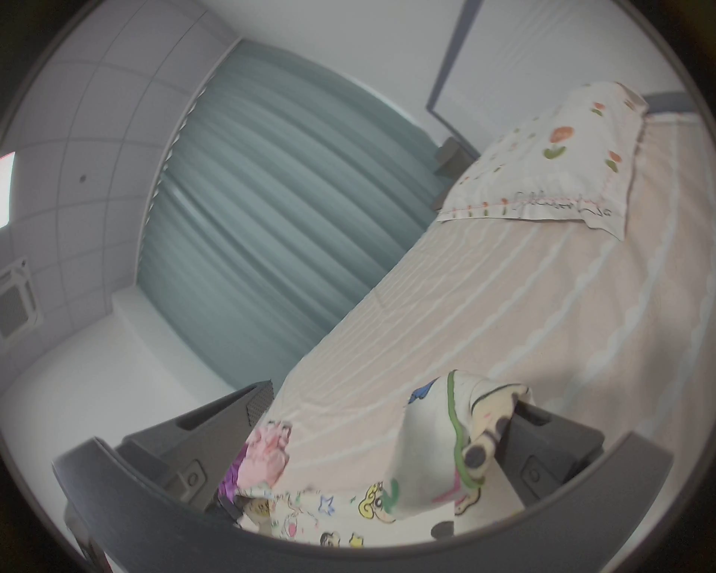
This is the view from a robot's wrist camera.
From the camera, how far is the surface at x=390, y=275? It's about 100.2 centimeters away.
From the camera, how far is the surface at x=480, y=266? It's about 34.7 centimeters away.
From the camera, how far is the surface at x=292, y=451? It's about 42.4 centimeters away.
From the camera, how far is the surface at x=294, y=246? It's about 141.0 centimeters away.
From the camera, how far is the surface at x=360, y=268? It's about 141.0 centimeters away.
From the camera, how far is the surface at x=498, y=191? It's about 34.7 centimeters away.
